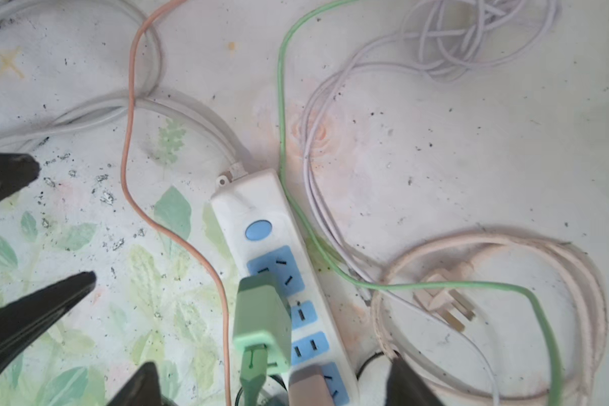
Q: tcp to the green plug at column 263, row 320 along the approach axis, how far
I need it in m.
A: 0.08 m ahead.
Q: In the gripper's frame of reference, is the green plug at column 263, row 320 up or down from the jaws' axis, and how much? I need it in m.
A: Move the gripper 0.07 m down.
